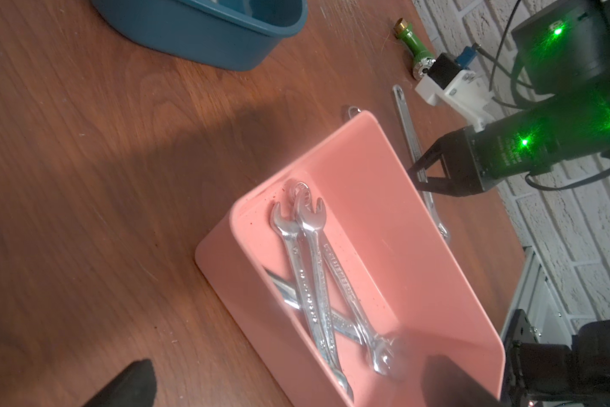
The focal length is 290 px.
<question>How far away along the pointing direction is the shallow pink tray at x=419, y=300 from the gripper fingertips? (Unit: centimeters)</question>
<answer>14.4</answer>
<question>how much distance between gripper fingers and the blue tub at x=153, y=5
(Unit: centimeters)</question>
<answer>20.4</answer>
<question>left or right for the shallow pink tray</question>
<answer>right</answer>
<question>Tell me the gap between the fingertips and the open-end wrench at x=311, y=220. (Unit: centimeters)</question>
<answer>16.7</answer>
